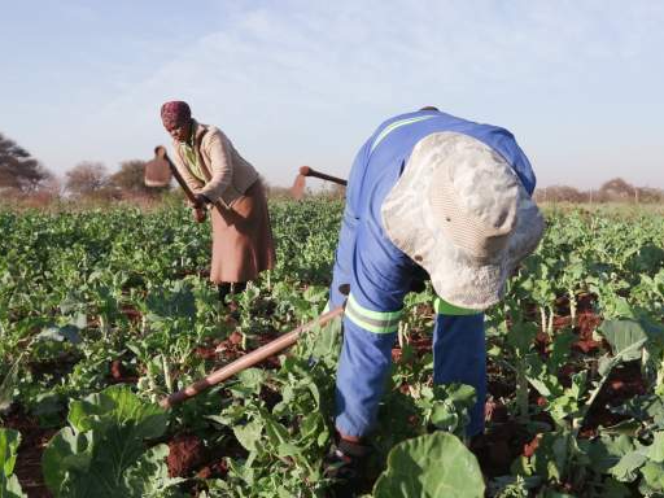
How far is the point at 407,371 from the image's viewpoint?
2.57m

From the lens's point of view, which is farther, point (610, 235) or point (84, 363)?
point (610, 235)

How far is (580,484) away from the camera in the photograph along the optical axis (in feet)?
6.95

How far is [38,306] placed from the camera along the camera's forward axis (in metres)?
4.47

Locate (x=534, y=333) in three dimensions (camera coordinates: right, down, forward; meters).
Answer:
(0.94, 0.39, 2.61)

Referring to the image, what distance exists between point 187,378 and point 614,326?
1.92 m

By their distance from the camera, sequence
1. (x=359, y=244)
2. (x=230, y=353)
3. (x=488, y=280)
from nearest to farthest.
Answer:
1. (x=488, y=280)
2. (x=359, y=244)
3. (x=230, y=353)

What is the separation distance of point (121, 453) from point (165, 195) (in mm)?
17049

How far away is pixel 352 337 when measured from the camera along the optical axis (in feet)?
6.18

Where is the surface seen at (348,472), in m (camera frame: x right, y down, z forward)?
(0.06, 0.78, 2.02)

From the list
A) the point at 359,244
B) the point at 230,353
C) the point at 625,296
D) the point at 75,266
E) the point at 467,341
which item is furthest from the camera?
the point at 75,266

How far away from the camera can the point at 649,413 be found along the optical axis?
213cm

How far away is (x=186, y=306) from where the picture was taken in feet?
9.99

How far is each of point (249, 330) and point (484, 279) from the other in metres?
2.75

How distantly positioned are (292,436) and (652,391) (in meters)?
1.89

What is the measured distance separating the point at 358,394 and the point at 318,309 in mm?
1155

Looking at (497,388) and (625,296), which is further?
(625,296)

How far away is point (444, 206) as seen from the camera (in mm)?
1491

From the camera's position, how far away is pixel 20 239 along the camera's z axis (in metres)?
8.04

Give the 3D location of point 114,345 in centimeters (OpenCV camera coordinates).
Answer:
(-134, 60, 363)

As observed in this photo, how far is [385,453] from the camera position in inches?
83.5

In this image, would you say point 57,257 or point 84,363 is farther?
point 57,257

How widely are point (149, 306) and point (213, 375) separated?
2.98ft
